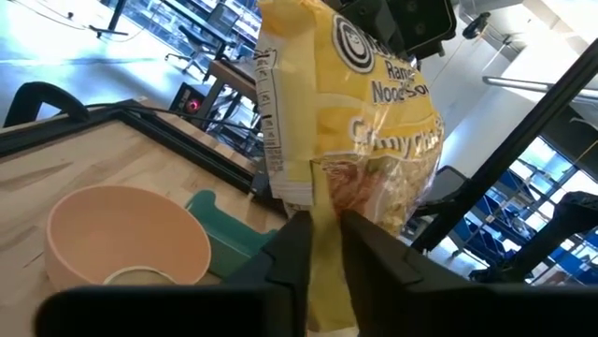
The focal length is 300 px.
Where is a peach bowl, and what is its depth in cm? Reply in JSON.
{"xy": [119, 228], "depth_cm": 34.3}
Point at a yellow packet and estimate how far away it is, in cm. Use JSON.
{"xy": [351, 122], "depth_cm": 10.7}
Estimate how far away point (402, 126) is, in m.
0.123
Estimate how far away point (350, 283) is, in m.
0.091
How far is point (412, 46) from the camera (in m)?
0.245
